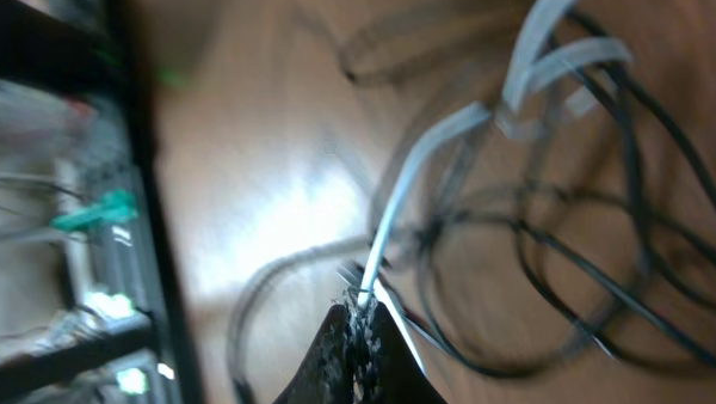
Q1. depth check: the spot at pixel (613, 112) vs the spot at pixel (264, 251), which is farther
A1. the spot at pixel (264, 251)

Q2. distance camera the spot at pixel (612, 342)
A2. around 22.6 centimetres

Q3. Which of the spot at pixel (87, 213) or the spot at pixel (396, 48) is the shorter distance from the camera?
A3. the spot at pixel (396, 48)

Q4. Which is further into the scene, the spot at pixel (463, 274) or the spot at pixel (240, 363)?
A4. the spot at pixel (240, 363)

